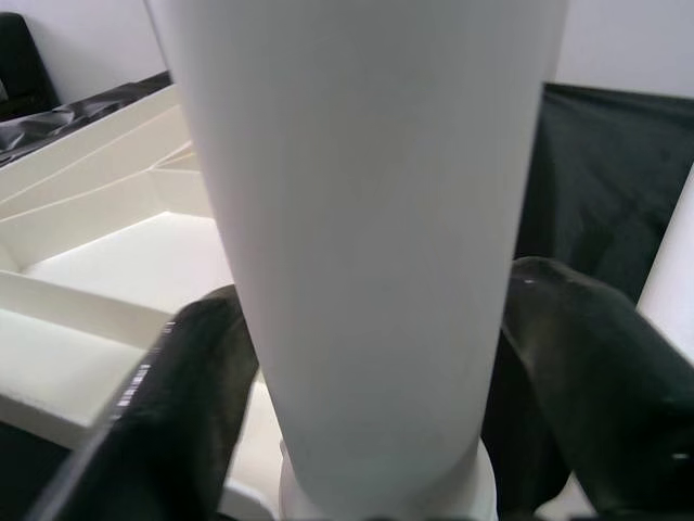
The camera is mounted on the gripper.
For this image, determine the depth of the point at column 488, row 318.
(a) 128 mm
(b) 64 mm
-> b
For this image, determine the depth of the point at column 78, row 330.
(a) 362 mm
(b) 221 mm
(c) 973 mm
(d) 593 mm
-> b
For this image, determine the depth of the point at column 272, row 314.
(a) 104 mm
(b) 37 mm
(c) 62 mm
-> c
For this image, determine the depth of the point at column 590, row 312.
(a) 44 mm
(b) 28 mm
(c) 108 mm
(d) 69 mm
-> d
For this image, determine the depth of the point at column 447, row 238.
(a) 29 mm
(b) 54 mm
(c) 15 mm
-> b
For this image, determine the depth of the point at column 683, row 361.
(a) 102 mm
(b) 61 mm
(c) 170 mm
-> b
